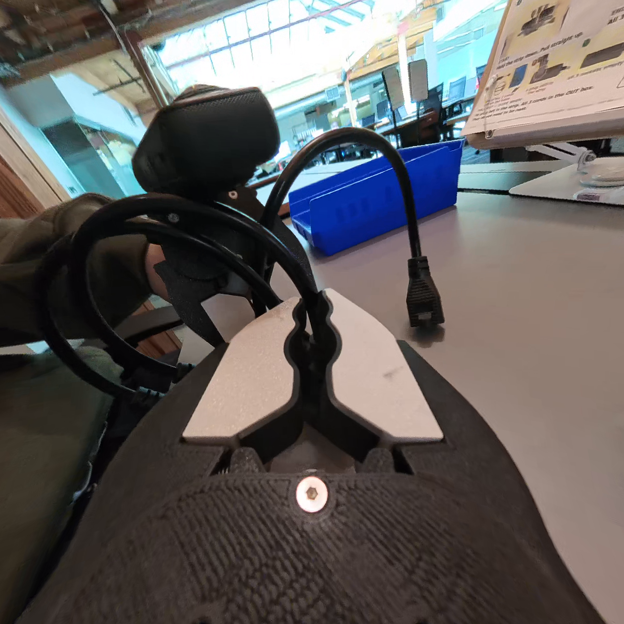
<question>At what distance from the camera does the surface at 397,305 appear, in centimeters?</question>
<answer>29.1 cm or so.</answer>
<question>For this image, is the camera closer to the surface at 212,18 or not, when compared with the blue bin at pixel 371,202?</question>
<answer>no</answer>
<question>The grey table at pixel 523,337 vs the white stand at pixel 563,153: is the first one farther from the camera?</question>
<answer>no</answer>
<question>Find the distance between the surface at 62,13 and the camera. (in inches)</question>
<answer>130.7 in, roughly.</answer>
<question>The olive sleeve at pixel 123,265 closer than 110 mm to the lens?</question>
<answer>no</answer>
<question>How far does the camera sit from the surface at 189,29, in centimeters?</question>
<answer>400.4 cm, roughly.</answer>
